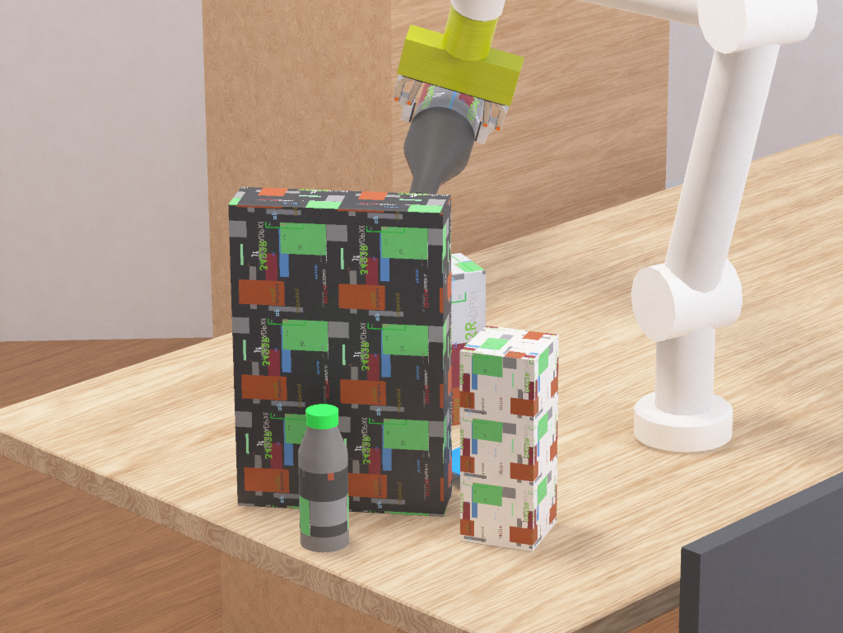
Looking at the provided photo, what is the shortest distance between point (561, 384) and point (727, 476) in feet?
0.983

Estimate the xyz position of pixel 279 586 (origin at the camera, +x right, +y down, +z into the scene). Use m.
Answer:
(-0.218, 0.414, 4.186)

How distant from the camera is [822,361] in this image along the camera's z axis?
9.906ft

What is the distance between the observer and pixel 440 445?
2.600 metres

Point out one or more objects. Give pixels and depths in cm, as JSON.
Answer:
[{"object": "box", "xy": [509, 438], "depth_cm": 251.7}]

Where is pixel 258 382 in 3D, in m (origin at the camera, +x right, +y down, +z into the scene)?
(-0.156, 0.063, 2.606)

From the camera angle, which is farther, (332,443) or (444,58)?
(444,58)

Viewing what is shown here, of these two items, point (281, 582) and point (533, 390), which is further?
point (281, 582)

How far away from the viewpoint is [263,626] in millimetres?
4241

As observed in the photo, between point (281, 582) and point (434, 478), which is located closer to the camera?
point (434, 478)

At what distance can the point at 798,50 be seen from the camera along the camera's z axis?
5473 mm

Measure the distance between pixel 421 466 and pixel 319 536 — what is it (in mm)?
132

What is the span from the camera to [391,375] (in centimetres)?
258.3

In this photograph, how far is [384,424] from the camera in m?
2.601

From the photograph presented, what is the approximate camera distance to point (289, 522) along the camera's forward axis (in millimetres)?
2614

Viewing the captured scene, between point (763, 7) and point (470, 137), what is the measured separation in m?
0.634

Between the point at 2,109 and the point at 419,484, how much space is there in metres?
3.005

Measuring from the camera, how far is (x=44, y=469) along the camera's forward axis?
280.2cm
